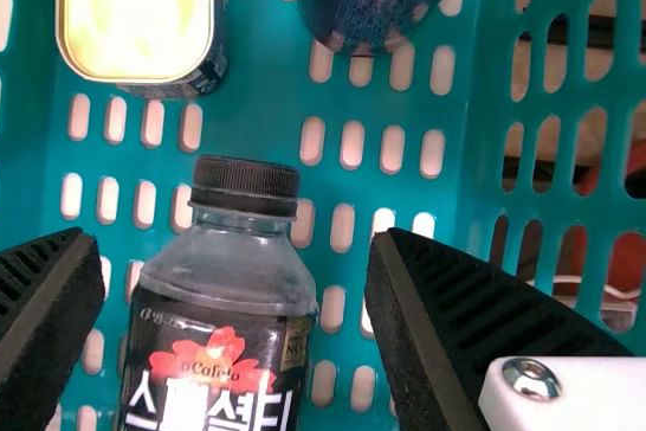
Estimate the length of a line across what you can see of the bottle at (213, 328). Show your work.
True size: about 6.0 cm
Opposite edges: (129, 319), (309, 340)
Size in the image = sqrt((309 - 129)^2 + (340 - 319)^2) = 181 px
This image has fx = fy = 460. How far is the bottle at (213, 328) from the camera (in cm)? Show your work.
Distance from the camera = focal length * true size / size in the image = 460 * 6.0 / 181 = 15.2 cm
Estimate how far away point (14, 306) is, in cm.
8.7
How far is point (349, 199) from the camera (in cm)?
20.8
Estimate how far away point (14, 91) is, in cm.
19.2
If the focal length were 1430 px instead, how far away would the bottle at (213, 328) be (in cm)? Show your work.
Distance from the camera = focal length * true size / size in the image = 1430 * 6.0 / 181 = 47.4 cm
